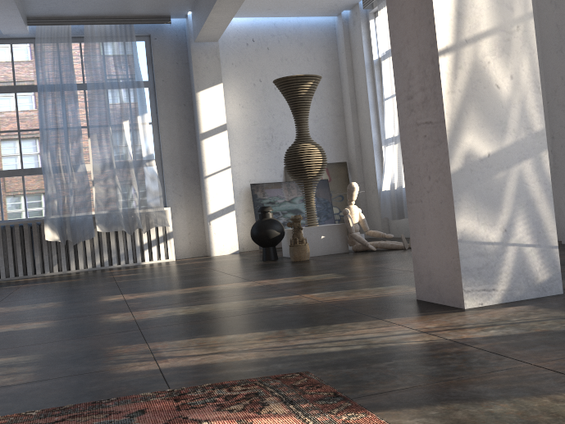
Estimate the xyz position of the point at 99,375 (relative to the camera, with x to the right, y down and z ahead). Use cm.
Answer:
(-73, 65, 298)

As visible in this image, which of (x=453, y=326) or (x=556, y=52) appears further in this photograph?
(x=556, y=52)

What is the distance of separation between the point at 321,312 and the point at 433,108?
1284mm

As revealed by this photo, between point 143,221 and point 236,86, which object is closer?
point 143,221

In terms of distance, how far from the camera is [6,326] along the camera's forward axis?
504cm

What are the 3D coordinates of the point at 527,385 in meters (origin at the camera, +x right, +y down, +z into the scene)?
(0.71, 0.50, 2.09)

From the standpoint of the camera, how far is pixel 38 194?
1160 centimetres

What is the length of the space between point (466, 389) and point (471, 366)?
29cm

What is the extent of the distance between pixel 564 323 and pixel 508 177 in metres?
0.99

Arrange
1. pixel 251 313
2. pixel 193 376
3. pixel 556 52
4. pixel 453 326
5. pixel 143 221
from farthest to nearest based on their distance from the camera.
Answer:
pixel 143 221
pixel 556 52
pixel 251 313
pixel 453 326
pixel 193 376

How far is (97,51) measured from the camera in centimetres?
1169

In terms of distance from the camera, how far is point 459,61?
12.0ft

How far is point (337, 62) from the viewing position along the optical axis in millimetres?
12923

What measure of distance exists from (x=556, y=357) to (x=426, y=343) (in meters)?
0.60

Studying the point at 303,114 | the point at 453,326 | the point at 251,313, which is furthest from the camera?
the point at 303,114

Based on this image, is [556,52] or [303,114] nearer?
[556,52]

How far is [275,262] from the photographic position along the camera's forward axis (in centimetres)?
882

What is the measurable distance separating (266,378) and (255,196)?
9.83m

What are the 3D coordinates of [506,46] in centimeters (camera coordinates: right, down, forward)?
(117, -87, 371)

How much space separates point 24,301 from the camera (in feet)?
22.9

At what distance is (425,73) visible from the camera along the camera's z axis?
12.4 ft

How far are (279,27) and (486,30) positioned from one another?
934cm

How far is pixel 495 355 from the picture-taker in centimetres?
251
